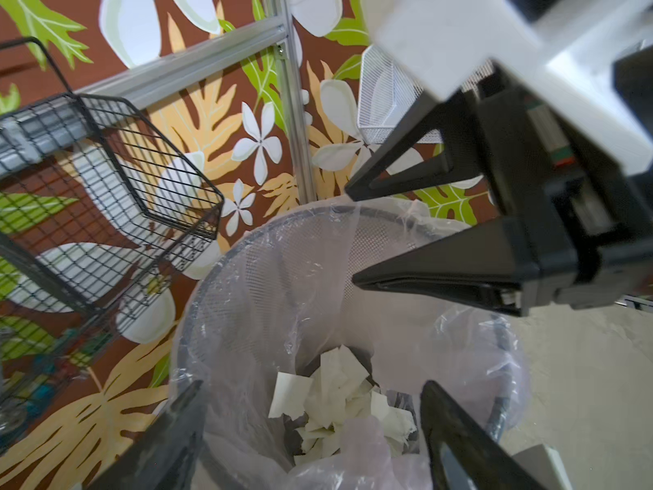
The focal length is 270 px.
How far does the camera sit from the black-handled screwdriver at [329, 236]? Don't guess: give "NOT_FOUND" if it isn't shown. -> NOT_FOUND
What's the distance from my viewpoint to the lined bin at [262, 271]? Don't guess: give "NOT_FOUND" if it isn't shown. -> Somewhere near 291 mm.
Locate any torn receipts and estimate the distance from the camera (millimeters). Don't guess: give "NOT_FOUND" if it isn't shown. -> [341, 403], 371 mm
